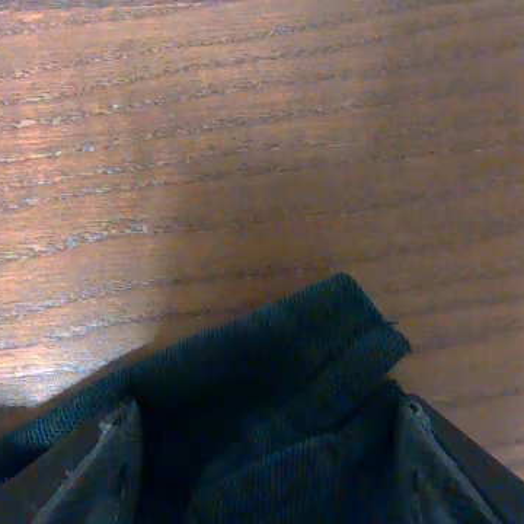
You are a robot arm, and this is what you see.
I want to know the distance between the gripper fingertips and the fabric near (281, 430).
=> 0.004 meters
